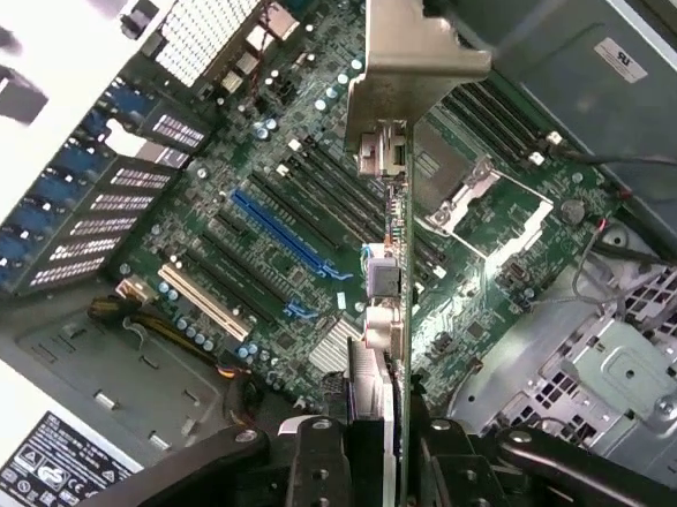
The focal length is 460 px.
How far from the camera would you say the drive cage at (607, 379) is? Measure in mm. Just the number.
300
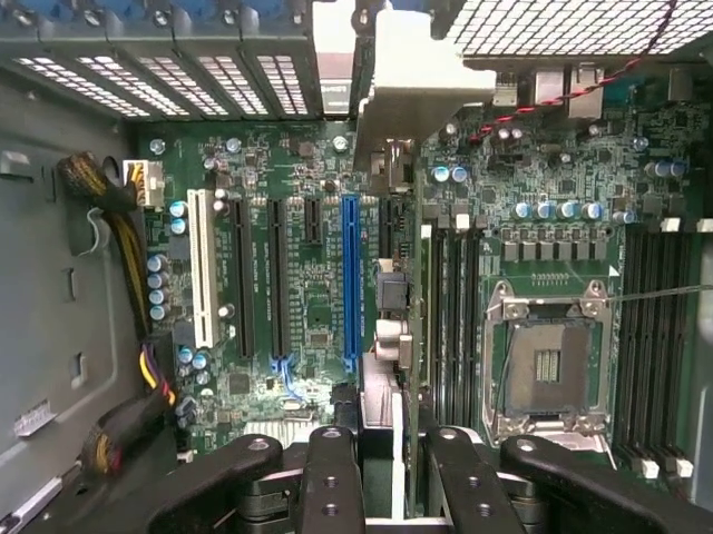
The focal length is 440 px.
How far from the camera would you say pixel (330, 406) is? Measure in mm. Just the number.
259
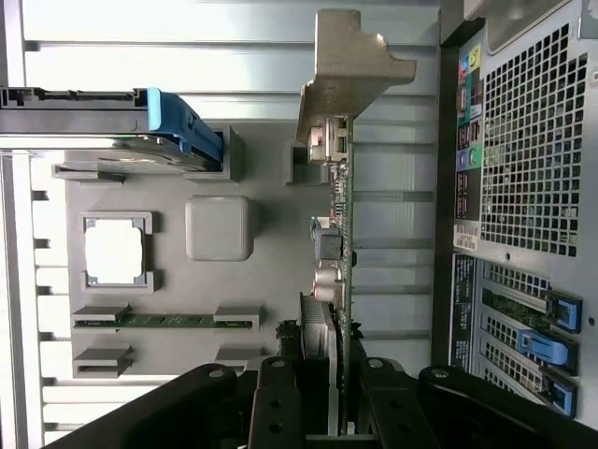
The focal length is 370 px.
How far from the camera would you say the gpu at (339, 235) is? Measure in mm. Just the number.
133
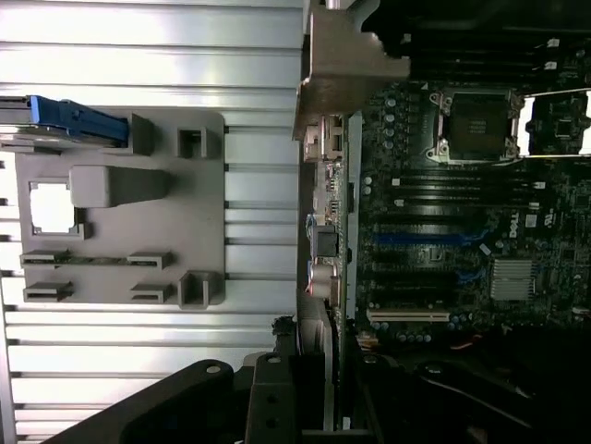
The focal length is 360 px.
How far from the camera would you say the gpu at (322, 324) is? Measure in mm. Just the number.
128
